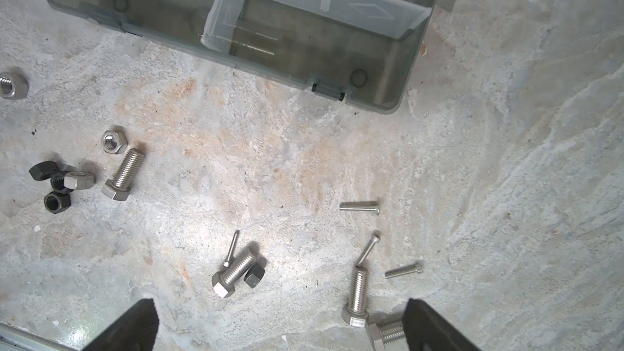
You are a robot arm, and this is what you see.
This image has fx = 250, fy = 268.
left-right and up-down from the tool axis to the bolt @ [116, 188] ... 16.2 centimetres left, then 4.4 centimetres down.
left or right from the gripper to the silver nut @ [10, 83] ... Left.
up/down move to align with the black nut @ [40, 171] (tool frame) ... 3.3 centimetres down.
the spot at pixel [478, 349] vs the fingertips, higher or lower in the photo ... Lower.
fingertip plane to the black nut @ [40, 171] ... 17.6 centimetres.
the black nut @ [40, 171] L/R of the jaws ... Left.
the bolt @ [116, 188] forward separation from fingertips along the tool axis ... 16.1 centimetres.
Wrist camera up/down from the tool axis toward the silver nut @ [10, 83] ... Up.
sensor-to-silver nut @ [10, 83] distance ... 27.1 centimetres.
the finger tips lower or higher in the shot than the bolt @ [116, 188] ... Lower.
